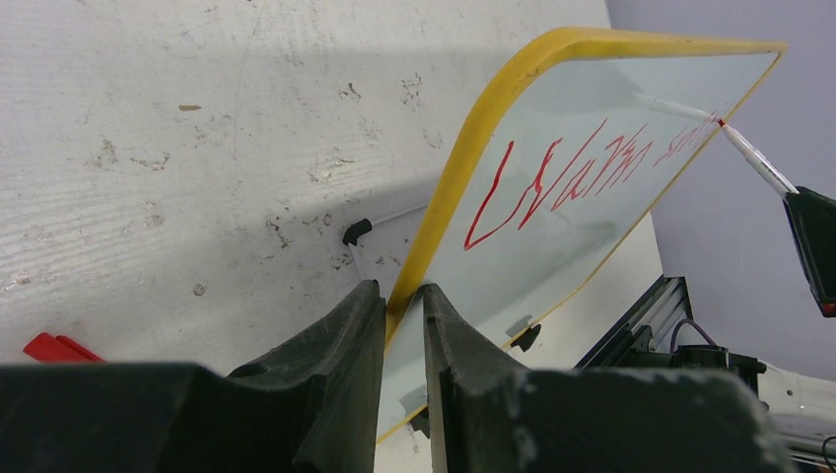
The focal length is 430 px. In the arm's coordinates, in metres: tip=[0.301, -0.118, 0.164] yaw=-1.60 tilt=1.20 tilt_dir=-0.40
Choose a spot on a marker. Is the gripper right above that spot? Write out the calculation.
Marker: pixel (773, 177)
Spot straight below the gripper: (401, 290)
Error right in the image ≈ 0.314 m
Error up in the image ≈ 0.098 m
Image right, in the arm's axes = (cos(yaw), sin(yaw)) = (cos(-1.60), sin(-1.60)) = (-0.029, -1.000)
Image up, in the arm's axes = (-sin(yaw), cos(yaw)) = (1.000, -0.029)
Move = error right × image right + error up × image up = 0.314 × (-0.029, -1.000) + 0.098 × (1.000, -0.029) = (0.089, -0.317) m
Goal = tip + move = (0.301, -0.118) + (0.089, -0.317) = (0.390, -0.435) m
Distance to move = √(0.089² + (-0.317)²) = 0.329 m
Lined up (within 0.02 m)? 0.329 ≥ 0.02, so no
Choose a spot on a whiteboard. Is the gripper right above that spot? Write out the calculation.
Whiteboard: pixel (573, 150)
Spot straight below the gripper: (401, 290)
Error right in the image ≈ 0.044 m
Error up in the image ≈ 0.052 m
Image right, in the arm's axes = (cos(yaw), sin(yaw)) = (cos(-1.60), sin(-1.60)) = (-0.029, -1.000)
Image up, in the arm's axes = (-sin(yaw), cos(yaw)) = (1.000, -0.029)
Move = error right × image right + error up × image up = 0.044 × (-0.029, -1.000) + 0.052 × (1.000, -0.029) = (0.051, -0.046) m
Goal = tip + move = (0.301, -0.118) + (0.051, -0.046) = (0.352, -0.164) m
Distance to move = √(0.051² + (-0.046)²) = 0.069 m
Lined up (within 0.02 m)? 0.069 ≥ 0.02, so no
